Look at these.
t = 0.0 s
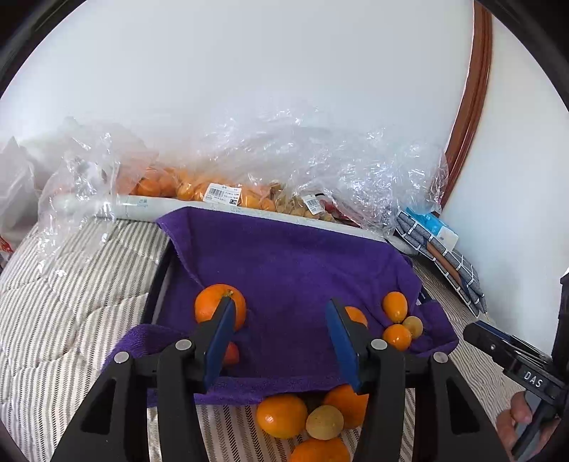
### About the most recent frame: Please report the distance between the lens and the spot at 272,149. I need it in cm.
~37.4 cm

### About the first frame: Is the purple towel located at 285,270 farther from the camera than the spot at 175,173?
No

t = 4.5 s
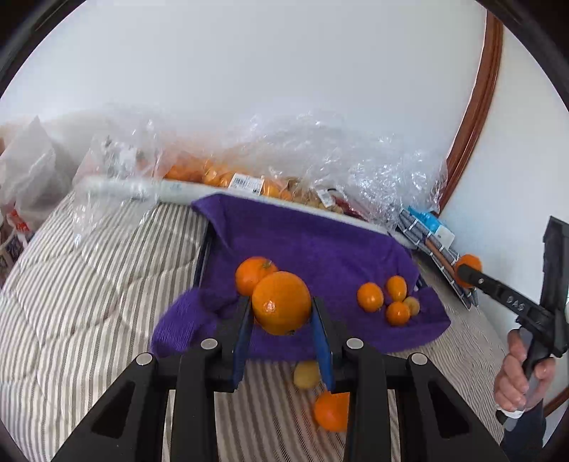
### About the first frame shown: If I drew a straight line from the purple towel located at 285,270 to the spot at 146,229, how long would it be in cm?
~19.1 cm

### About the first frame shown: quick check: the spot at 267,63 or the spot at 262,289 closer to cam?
The spot at 262,289

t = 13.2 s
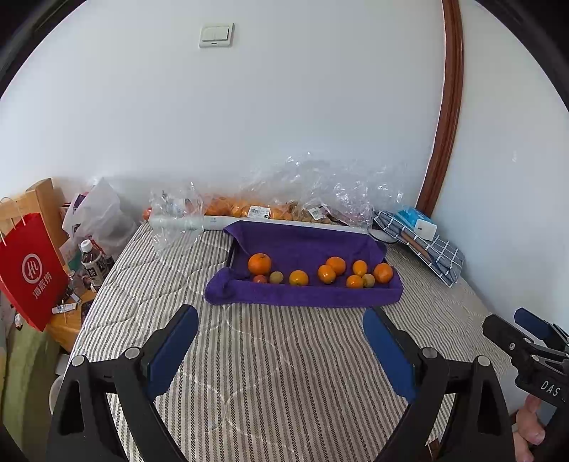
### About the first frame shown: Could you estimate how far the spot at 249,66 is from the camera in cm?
~28.8 cm

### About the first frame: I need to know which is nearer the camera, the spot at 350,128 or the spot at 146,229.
The spot at 146,229

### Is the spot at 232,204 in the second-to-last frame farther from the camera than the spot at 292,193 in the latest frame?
No

